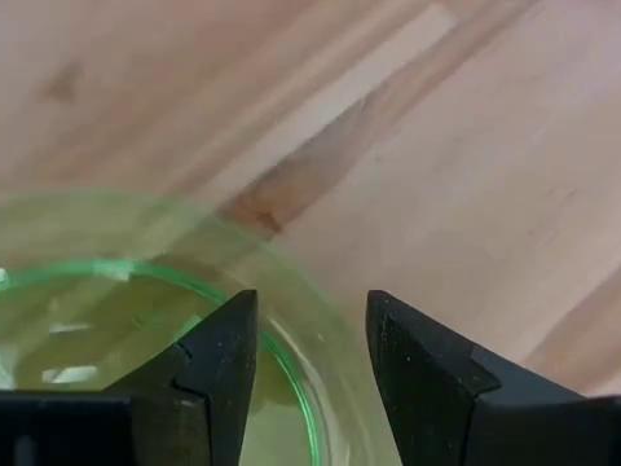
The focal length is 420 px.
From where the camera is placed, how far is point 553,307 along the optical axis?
0.474ft

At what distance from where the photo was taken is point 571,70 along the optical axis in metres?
0.147

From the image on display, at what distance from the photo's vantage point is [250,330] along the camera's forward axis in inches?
3.41

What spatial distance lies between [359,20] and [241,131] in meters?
0.050

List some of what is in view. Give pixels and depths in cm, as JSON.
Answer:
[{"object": "green plate", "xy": [58, 325], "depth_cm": 10.6}]

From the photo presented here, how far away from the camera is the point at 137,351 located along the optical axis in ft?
0.366

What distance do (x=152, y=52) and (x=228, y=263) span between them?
0.062 m

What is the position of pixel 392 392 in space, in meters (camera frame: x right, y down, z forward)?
(0.017, 0.033, 0.088)

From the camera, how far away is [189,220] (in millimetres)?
115

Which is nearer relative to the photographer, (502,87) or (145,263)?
(145,263)

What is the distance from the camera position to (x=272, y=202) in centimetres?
12.1

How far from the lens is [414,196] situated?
0.132 metres

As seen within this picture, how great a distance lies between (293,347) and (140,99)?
0.082 meters

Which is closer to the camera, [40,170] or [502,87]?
[40,170]

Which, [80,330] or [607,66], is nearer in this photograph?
[80,330]

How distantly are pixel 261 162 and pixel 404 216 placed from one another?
0.153 feet

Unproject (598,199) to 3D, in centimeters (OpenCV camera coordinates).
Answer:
(9.8, -1.1, 14.9)

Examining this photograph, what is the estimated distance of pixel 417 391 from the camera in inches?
3.06
